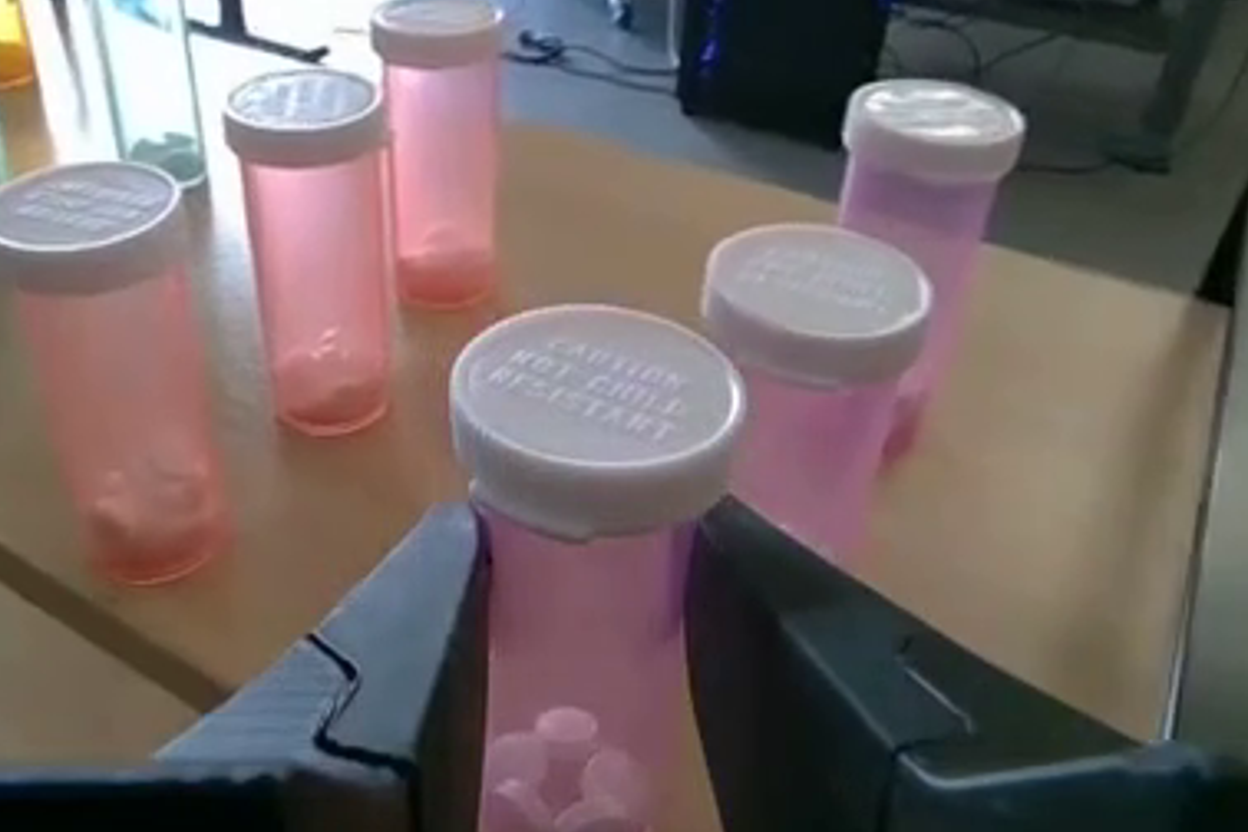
Please say which way the medicine bottles must be moved horizontally for it to be centred in this photo.
A. right
B. left
-> A
Find the medicine bottles in the image. Is the magenta bottle to the right or left of it?
A. right
B. left
-> A
Compared with the magenta bottle, is the medicine bottles farther from the camera or closer to it?
A. closer
B. farther
-> B
To reach the magenta bottle in this image, which way should the medicine bottles go vertically?
A. up
B. down
-> B
From this view, does one of the medicine bottles appear narrower than 10 mm?
A. Yes
B. No
-> B
